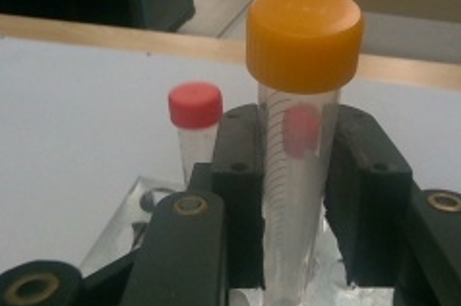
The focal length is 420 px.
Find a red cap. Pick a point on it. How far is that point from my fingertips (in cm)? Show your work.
Where the fingertips would meet: pixel (296, 169), depth ≈ 11.2 cm
Red cap: pixel (196, 103), depth ≈ 15.8 cm
Forward = object depth - fingertip depth = 15.8 - 11.2 = 4.6 cm
Right of the fingertips ≈ -3.4 cm
Down from the fingertips ≈ -2.2 cm
Total distance = √(forward² + right² + down²) = √(4.6² + (-3.4)² + (-2.2)²) = 6.1 cm
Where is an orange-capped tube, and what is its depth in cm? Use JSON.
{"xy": [305, 20], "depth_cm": 6.4}
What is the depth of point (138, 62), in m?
0.47
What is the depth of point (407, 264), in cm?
7.5
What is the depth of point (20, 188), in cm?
31.2
